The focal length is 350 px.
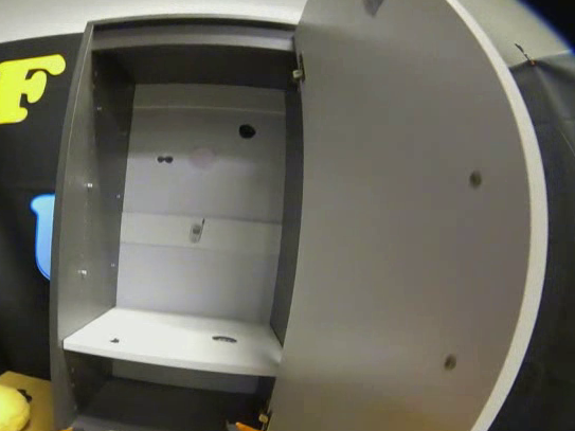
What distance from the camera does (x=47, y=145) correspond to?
77.8 cm

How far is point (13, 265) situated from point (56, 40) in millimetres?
903

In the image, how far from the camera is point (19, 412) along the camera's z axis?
0.432 meters

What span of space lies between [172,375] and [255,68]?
2.615 feet

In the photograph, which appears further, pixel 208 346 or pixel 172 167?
pixel 172 167

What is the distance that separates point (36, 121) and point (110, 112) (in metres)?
0.450

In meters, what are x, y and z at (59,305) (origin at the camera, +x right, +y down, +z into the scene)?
(-0.313, 0.139, 0.380)

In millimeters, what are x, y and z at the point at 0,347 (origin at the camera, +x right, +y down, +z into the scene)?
(-799, 418, 640)

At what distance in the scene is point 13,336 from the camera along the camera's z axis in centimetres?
66.0

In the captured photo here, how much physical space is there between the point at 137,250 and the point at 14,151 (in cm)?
56.0

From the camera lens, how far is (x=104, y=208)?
0.561 metres

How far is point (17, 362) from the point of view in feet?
2.141

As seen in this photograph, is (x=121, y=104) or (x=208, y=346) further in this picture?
(x=121, y=104)

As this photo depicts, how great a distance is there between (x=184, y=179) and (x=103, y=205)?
0.685 ft

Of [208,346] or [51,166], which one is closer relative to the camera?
[208,346]

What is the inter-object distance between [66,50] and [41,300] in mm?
943

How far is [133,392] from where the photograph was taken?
1.922ft

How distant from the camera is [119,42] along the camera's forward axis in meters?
0.482

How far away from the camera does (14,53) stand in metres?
0.804

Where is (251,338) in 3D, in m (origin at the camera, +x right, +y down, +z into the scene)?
(-0.056, 0.249, 0.577)

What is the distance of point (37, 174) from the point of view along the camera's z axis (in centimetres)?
75.6

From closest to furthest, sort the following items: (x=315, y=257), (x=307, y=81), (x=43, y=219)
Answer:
(x=315, y=257)
(x=307, y=81)
(x=43, y=219)

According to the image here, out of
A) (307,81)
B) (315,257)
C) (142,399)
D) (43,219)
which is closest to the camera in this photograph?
(315,257)
